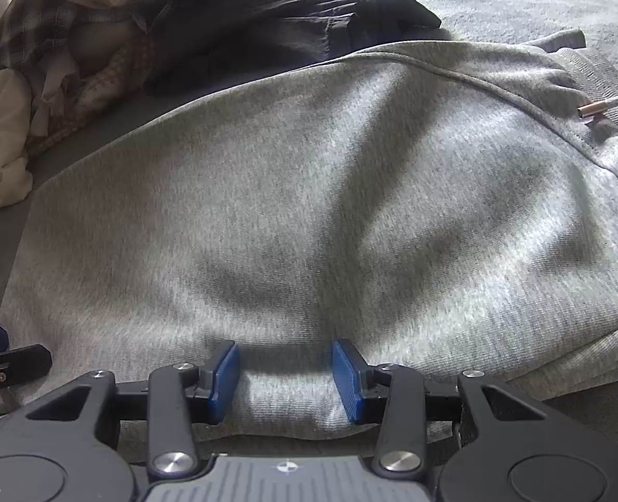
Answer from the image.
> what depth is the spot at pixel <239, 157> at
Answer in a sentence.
That's 22 centimetres.
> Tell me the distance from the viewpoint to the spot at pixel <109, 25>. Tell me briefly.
Roughly 36 centimetres.
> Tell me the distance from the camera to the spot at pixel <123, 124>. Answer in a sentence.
I'd say 37 centimetres.
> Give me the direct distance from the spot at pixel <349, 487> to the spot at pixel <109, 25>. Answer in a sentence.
My estimate is 50 centimetres.
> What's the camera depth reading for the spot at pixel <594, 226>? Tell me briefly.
Maybe 14 centimetres.
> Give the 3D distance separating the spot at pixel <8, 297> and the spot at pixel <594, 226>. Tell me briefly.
Somewhere around 37 centimetres.
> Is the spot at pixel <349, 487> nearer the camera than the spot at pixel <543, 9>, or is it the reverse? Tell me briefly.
The spot at pixel <349, 487>, I think.
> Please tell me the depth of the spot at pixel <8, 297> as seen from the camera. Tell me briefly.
Around 23 centimetres.
